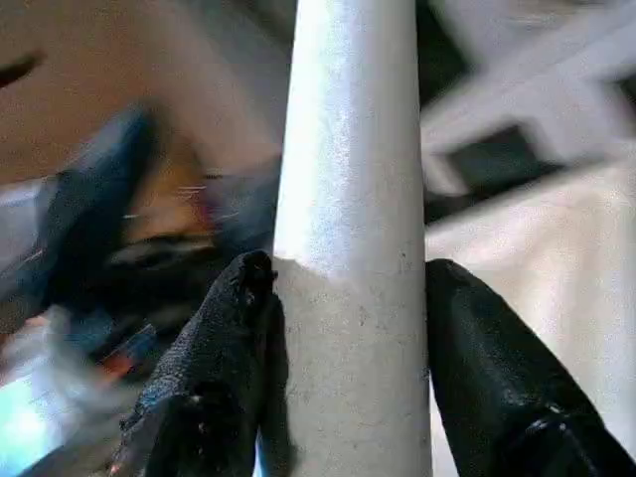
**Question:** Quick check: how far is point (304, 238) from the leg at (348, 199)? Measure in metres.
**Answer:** about 0.014 m

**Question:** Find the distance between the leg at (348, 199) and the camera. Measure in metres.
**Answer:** about 0.093 m

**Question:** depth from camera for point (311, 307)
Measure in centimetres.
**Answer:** about 8.7 cm

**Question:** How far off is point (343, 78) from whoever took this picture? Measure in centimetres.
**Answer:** about 10.5 cm

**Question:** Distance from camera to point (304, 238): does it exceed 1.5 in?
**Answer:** yep

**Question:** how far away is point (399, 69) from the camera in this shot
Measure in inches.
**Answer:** about 4.3 in

